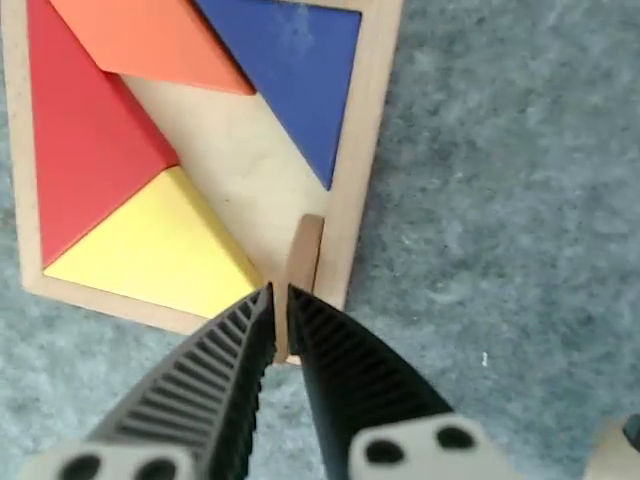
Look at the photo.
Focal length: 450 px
[request] From the camera, how far is the blue triangle at (295,70)?
(a) 12.5 centimeters
(b) 6.1 centimeters
[reply] (a)
[request] From the camera, how far is the tray at (375,131)?
(a) 25.4 centimeters
(b) 12.7 centimeters
[reply] (b)
[request] From the camera, how far is the spot at pixel (248,205)?
(a) 6.8 centimeters
(b) 14.8 centimeters
[reply] (b)
